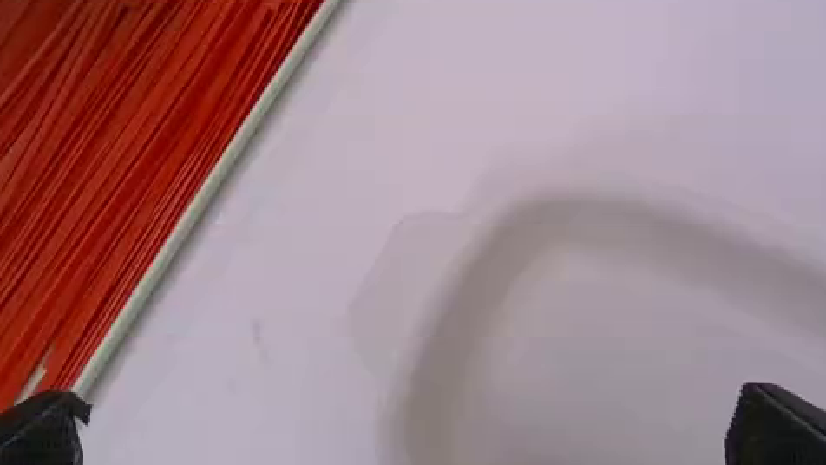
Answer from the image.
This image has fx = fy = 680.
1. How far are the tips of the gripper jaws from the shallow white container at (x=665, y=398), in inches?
7.3 inches
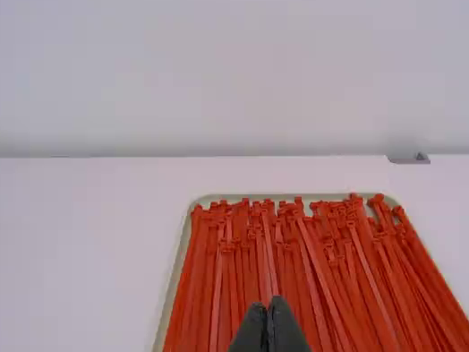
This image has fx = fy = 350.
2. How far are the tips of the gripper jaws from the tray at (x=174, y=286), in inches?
10.3 inches
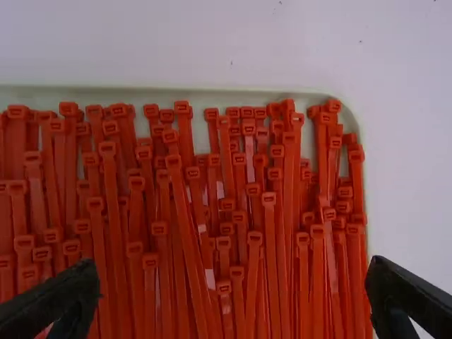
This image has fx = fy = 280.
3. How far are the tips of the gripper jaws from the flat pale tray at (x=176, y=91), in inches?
5.0 inches
